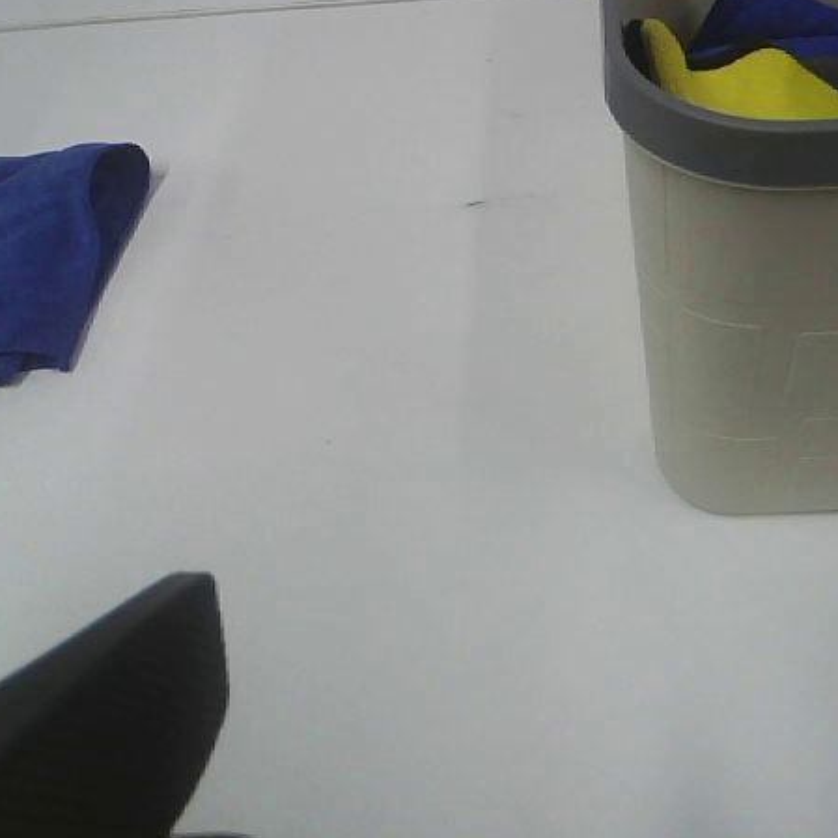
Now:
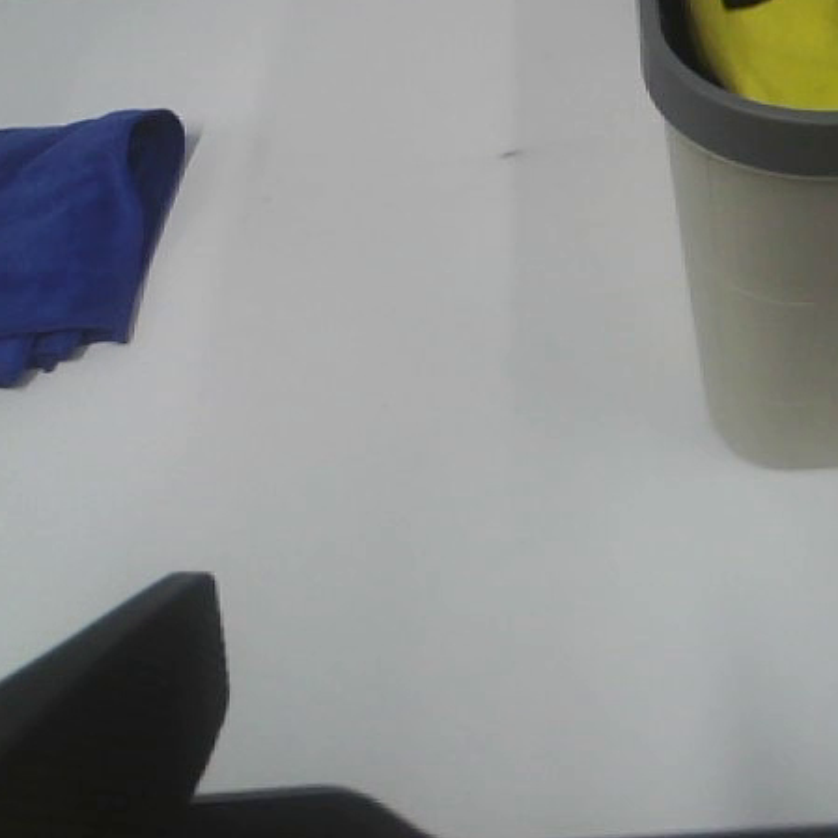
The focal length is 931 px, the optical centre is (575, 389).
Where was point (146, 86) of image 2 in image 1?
[113, 125]
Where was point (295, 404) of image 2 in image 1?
[241, 434]
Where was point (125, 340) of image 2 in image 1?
[69, 368]
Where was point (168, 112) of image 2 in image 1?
[135, 147]
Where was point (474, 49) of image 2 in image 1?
[444, 106]
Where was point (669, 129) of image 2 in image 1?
[628, 142]
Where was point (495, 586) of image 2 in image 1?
[436, 622]
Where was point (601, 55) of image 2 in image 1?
[567, 117]
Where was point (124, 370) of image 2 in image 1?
[64, 398]
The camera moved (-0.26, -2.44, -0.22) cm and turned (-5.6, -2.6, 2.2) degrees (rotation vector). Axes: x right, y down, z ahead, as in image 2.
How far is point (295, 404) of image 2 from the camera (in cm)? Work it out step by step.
Match in image 1: (241, 434)
Lens distortion: small
Without the rotation = (241, 434) rotated by (5.6, 2.6, -2.2) degrees = (288, 355)
Parallax in y = 355 − 404 = -49 px
Pixels from centre = 355 − 389 = -34 px
Depth = (focal length × move down − pixels from centre × move ahead) / parallax = (931 × (-2.44) − (-34) × (-0.22)) / (-49) = (-2271.64 − 7.48) / (-49) = -2279.12 / (-49) = 46.5 cm
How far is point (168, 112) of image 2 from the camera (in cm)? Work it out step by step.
Match in image 1: (135, 147)
Lens distortion: small
Without the rotation = (135, 147) rotated by (5.6, 2.6, -2.2) degrees = (163, 70)
Parallax in y = 70 − 112 = -42 px
Pixels from centre = 70 − 389 = -319 px
Depth = (focal length × move down − pixels from centre × move ahead) / parallax = (931 × (-2.44) − (-319) × (-0.22)) / (-42) = (-2271.64 − 70.18) / (-42) = -2341.82 / (-42) = 55.8 cm
